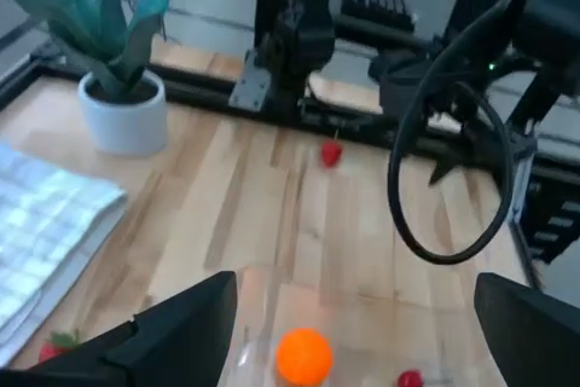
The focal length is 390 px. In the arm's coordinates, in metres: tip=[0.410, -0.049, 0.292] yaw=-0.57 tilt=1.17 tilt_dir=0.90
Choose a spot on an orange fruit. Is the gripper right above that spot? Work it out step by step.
Orange fruit: pixel (303, 357)
Where the gripper would land: below the image
Offset right in the image ≈ 0.026 m
Offset up in the image ≈ 0.104 m
Image right, in the arm's axes = (cos(yaw), sin(yaw)) = (cos(-0.57), sin(-0.57)) = (0.842, -0.540)
Image up, in the arm's axes = (-sin(yaw), cos(yaw)) = (0.540, 0.842)
Move = offset right · image right + offset up · image up = 0.026 · (0.842, -0.540) + 0.104 · (0.540, 0.842) = (0.078, 0.074) m
Goal = tip + move = (0.410, -0.049) + (0.078, 0.074) = (0.488, 0.025) m
Length of the move = √(0.078² + 0.074²) = 0.108 m
Lined up (within 0.02 m)? 0.108 ≥ 0.02, so no
